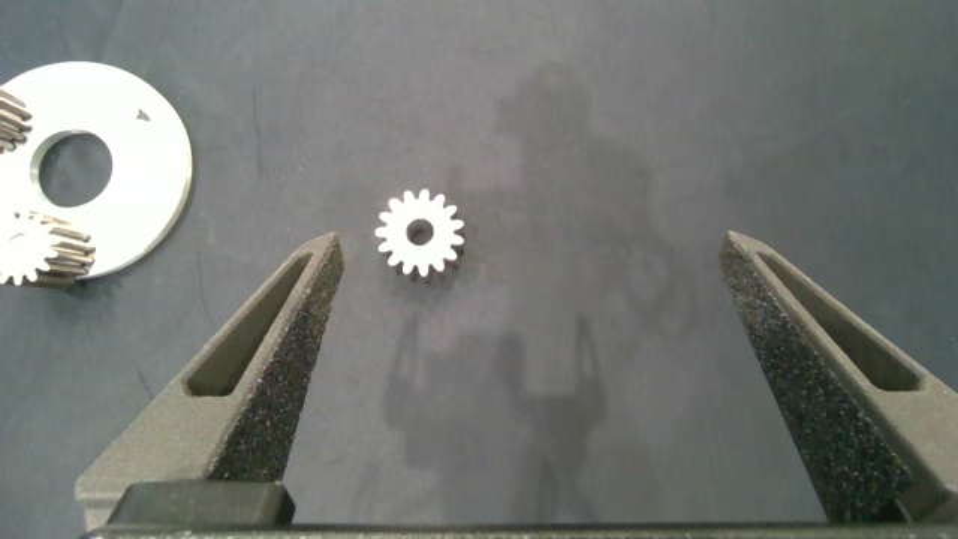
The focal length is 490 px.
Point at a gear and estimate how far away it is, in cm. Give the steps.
Pixel: (421, 232)
Edges: (380, 219), (460, 248)
Size in the image = sqrt((460 - 380)^2 + (248 - 219)^2) = 85 px
Real size ≈ 4.9 cm
Depth = focal length * real size / size in the image = 490 * 4.9 / 85 = 28.2 cm
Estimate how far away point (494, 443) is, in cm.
29.2
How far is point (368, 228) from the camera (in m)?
0.306
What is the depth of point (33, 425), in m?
0.286
